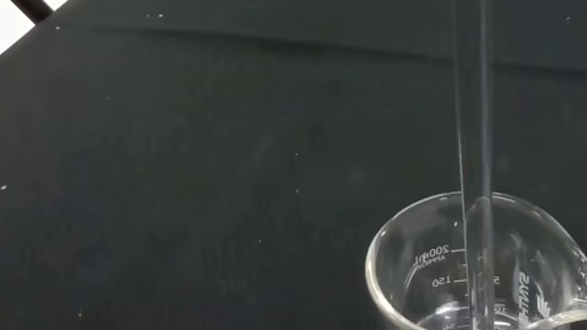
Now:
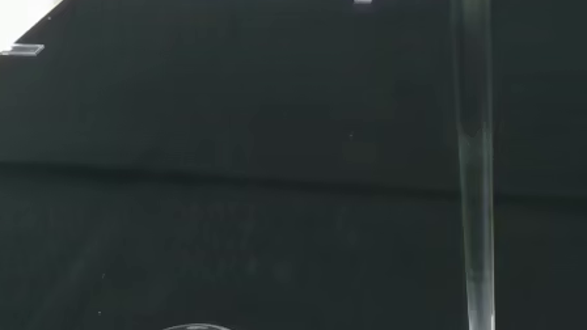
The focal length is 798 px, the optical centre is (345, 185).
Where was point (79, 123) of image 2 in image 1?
out of view
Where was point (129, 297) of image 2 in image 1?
[329, 178]
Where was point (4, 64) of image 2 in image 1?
out of view
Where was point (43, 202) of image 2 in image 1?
[222, 74]
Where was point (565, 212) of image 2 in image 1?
out of view
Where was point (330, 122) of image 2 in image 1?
[541, 2]
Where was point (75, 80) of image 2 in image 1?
out of view
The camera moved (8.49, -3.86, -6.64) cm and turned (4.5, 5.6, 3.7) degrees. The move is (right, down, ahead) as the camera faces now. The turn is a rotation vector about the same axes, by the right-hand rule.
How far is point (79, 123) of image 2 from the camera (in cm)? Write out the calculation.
Match in image 1: out of view, so can't triangulate
Depth by eye ≈ 68.3 cm
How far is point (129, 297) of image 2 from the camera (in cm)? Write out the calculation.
Match in image 1: (329, 178)
Lens distortion: small
With the camera's turn undone = (329, 178) rotated by (-4.5, -5.6, -3.7) degrees = (252, 245)
Shift in x = 252 − 129 = 123 px
Pixels from centre = 252 − 345 = -93 px
Depth = (focal length × move right − pixels from centre × move ahead) / shift = (798 × 8.49 − (-93) × (-6.64)) / 123 = (6775.02 − 617.52) / 123 = 6157.5 / 123 = 50.1 cm
